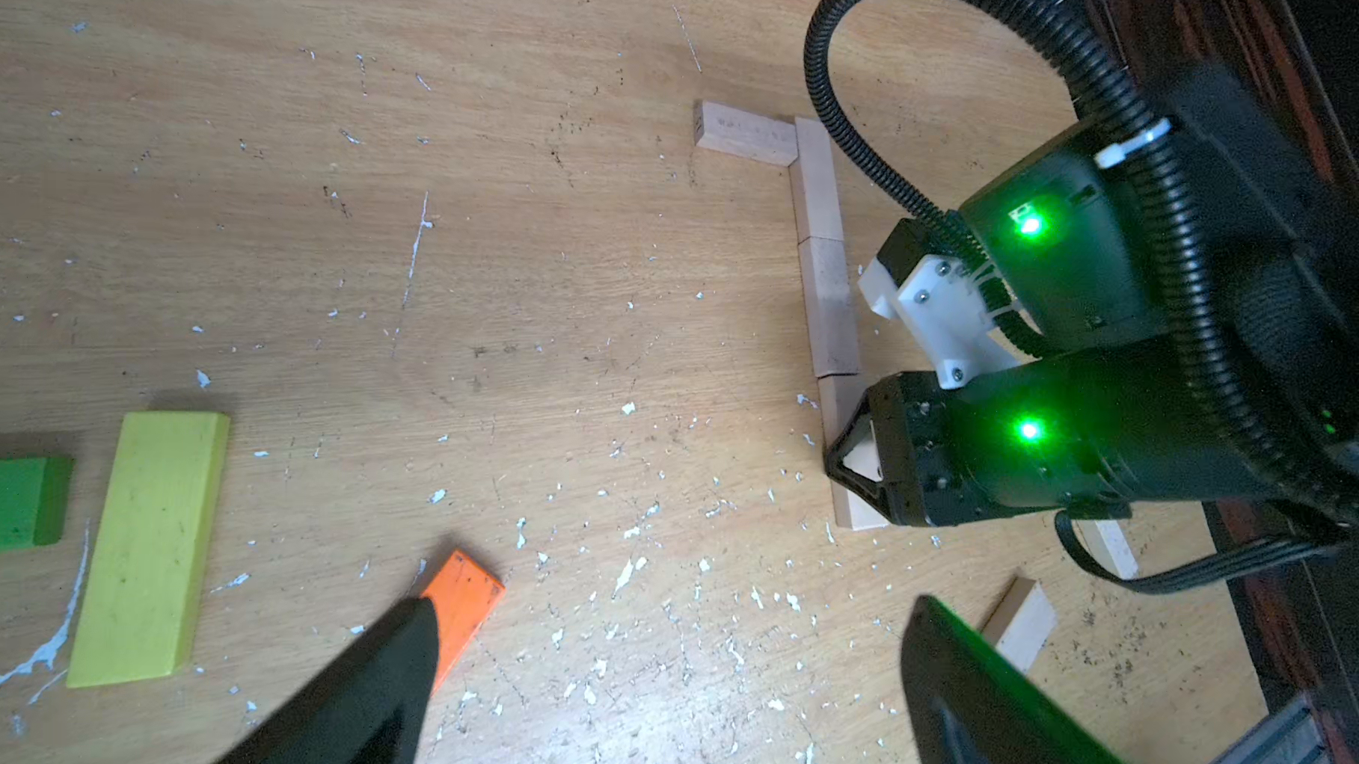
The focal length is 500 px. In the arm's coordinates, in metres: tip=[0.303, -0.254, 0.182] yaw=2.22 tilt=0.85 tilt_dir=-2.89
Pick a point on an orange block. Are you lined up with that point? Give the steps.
Orange block: at (462, 601)
Where the gripper would land if lowered vertically: (515, 549)
Error right in the image ≈ -0.023 m
Error up in the image ≈ -0.017 m
Image right, in the arm's axes = (cos(yaw), sin(yaw)) = (cos(2.22), sin(2.22)) = (-0.605, 0.797)
Image up, in the arm's axes = (-sin(yaw), cos(yaw)) = (-0.797, -0.605)
Move = error right × image right + error up × image up = -0.023 × (-0.605, 0.797) + (-0.017) × (-0.797, -0.605) = (0.027, -0.008) m
Goal = tip + move = (0.303, -0.254) + (0.027, -0.008) = (0.330, -0.262) m
Distance to move = √(0.027² + (-0.008)²) = 0.028 m
Lined up (within 0.02 m)? 0.028 ≥ 0.02, so no
